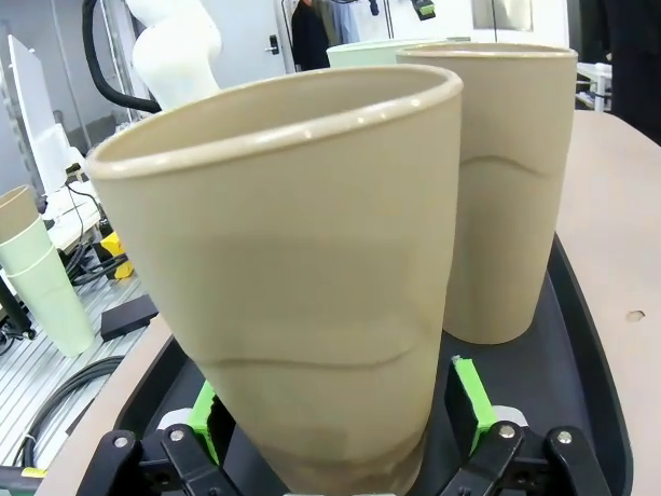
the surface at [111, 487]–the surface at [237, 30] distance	425.0 centimeters
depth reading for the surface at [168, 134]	10.5 centimeters
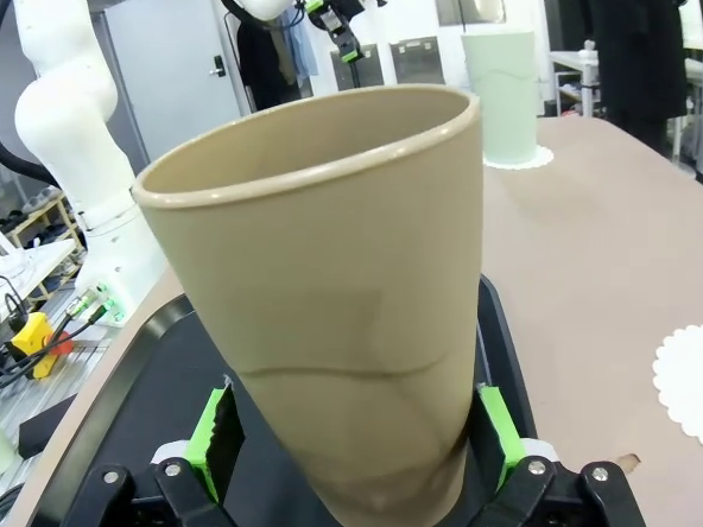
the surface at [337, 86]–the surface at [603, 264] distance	363.0 centimeters
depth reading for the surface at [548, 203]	38.3 centimeters
